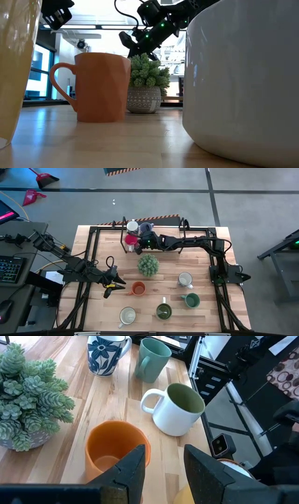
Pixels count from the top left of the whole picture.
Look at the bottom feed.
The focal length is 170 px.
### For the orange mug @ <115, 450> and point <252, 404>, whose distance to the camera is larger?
point <252, 404>

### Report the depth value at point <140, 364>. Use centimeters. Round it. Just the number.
47

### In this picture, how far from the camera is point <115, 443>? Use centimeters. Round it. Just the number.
28

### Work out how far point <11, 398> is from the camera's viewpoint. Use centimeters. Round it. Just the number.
19

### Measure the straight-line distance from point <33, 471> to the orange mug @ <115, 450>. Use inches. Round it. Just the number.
5

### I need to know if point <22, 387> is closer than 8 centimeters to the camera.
No

